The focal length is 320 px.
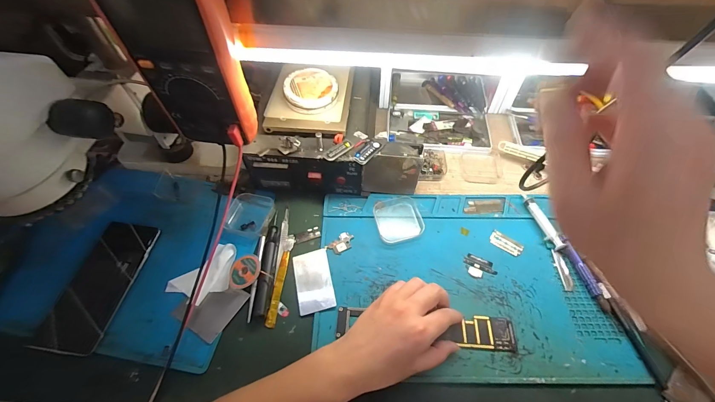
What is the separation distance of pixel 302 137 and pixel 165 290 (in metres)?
0.259

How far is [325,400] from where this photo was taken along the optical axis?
288 millimetres

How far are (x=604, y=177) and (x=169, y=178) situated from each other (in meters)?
0.508

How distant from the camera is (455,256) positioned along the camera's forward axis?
42.0 centimetres

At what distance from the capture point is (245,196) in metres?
0.462

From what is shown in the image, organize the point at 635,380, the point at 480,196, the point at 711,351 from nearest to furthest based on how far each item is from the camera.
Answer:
1. the point at 711,351
2. the point at 635,380
3. the point at 480,196

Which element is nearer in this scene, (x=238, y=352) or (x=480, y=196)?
(x=238, y=352)

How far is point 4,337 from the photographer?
385 millimetres

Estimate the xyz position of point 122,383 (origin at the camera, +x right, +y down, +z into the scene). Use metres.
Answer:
(-0.257, 0.200, 0.345)

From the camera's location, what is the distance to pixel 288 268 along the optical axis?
41.3 centimetres

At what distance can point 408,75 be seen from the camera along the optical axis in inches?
25.04

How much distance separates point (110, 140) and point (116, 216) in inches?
5.17

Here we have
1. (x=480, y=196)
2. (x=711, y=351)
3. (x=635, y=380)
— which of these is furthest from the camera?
(x=480, y=196)

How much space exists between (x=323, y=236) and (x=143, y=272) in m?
0.232

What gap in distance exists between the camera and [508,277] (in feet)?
1.328

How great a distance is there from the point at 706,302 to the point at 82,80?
1.671 feet

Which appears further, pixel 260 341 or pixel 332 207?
pixel 332 207

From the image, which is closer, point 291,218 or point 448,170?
point 291,218

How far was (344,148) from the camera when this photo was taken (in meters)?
0.414

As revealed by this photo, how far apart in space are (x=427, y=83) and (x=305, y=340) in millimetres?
498

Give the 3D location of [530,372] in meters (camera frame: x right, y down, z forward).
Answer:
(0.186, 0.186, 0.341)

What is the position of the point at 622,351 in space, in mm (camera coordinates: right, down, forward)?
(295, 167, 352)

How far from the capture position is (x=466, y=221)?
451mm
